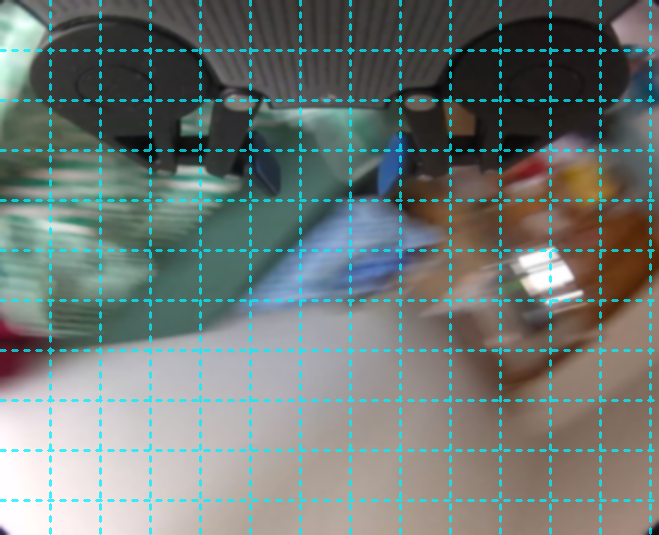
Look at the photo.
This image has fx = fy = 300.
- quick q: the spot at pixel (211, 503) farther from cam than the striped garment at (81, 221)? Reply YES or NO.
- YES.
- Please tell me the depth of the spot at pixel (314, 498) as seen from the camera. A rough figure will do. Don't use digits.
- Twenty-six inches.
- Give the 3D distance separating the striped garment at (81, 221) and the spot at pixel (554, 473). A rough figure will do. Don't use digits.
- One hundred nine inches.
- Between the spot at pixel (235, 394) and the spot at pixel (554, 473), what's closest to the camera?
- The spot at pixel (235, 394).
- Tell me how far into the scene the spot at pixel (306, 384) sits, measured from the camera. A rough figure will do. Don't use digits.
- Thirty-six inches.
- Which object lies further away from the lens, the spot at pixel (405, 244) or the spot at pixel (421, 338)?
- The spot at pixel (421, 338).
